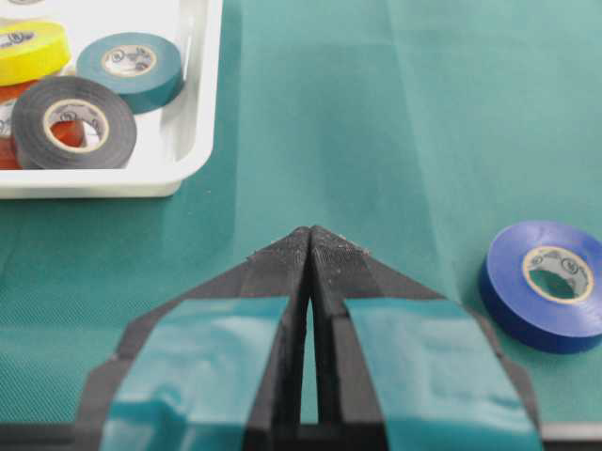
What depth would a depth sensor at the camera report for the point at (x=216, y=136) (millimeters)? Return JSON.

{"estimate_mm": 402}

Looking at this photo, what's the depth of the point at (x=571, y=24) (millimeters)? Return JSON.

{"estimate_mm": 508}

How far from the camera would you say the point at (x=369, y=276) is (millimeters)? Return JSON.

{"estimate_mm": 90}

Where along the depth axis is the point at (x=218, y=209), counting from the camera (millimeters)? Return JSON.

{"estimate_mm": 356}

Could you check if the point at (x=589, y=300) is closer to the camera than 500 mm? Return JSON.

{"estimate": true}

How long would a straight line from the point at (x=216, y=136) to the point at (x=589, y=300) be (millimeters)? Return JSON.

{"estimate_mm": 245}

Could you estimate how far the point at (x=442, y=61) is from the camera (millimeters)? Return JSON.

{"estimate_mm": 469}

